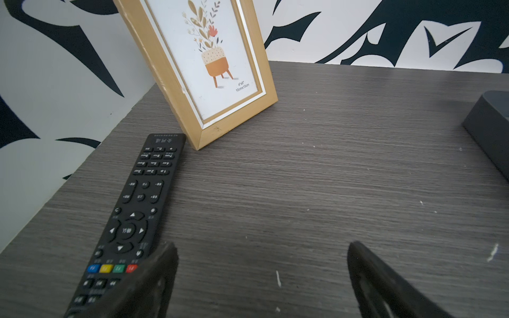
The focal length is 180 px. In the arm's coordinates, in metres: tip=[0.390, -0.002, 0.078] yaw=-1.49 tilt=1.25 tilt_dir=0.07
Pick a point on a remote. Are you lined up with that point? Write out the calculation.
Remote: at (132, 214)
Spot straight below the gripper: (258, 280)
Offset right in the image ≈ -0.112 m
Offset up in the image ≈ 0.044 m
Image right, in the arm's axes = (cos(yaw), sin(yaw)) = (cos(-1.49), sin(-1.49)) = (0.081, -0.997)
Image up, in the arm's axes = (-sin(yaw), cos(yaw)) = (0.997, 0.081)
Move = offset right * image right + offset up * image up = -0.112 * (0.081, -0.997) + 0.044 * (0.997, 0.081) = (0.035, 0.115) m
Target = tip + move = (0.390, -0.002) + (0.035, 0.115) = (0.425, 0.113) m
Distance to move = sqrt(0.035^2 + 0.115^2) = 0.120 m
Lined up (within 0.02 m)? 0.120 >= 0.02, so no
